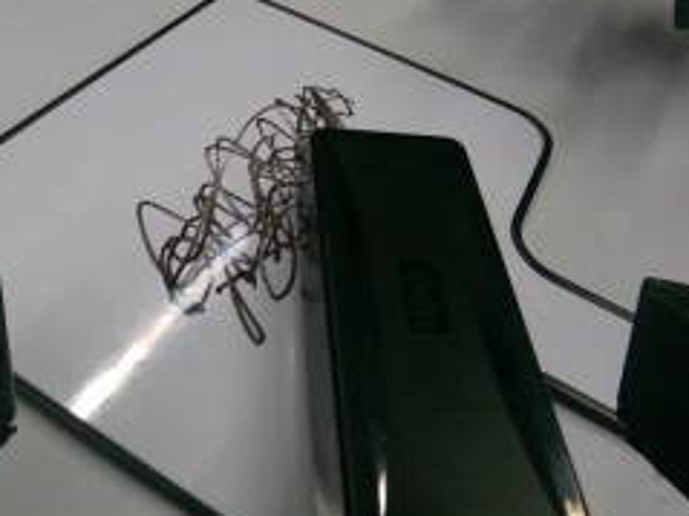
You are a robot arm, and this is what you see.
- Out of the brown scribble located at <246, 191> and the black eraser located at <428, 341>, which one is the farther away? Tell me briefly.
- The more distant is the brown scribble.
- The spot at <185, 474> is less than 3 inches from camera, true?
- no
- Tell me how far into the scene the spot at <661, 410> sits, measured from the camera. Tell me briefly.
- The camera is 3.4 inches from the spot at <661, 410>.
